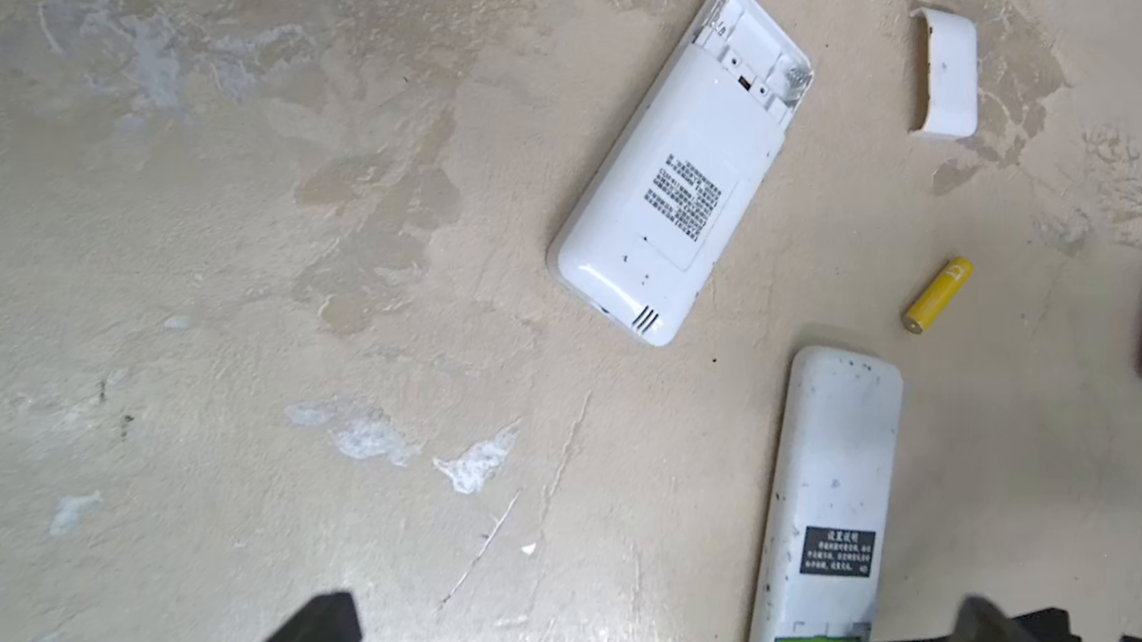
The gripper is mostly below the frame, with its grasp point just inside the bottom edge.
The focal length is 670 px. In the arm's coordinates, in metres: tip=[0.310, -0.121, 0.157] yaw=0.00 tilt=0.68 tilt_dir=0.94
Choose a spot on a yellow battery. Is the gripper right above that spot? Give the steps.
Yellow battery: pixel (952, 279)
Going straight down, the gripper lands at: (452, 443)
Gap right in the image ≈ 0.223 m
Gap up in the image ≈ 0.052 m
Image right, in the arm's axes = (cos(yaw), sin(yaw)) = (cos(0.00), sin(0.00)) = (1.000, 0.000)
Image up, in the arm's axes = (-sin(yaw), cos(yaw)) = (0.000, 1.000)
Move = gap right × image right + gap up × image up = 0.223 × (1.000, 0.000) + 0.052 × (0.000, 1.000) = (0.223, 0.052) m
New position = tip + move = (0.310, -0.121) + (0.223, 0.052) = (0.533, -0.069) m
Length of the move = √(0.223² + 0.052²) = 0.229 m
Lined up (within 0.02 m)? 0.229 ≥ 0.02, so no
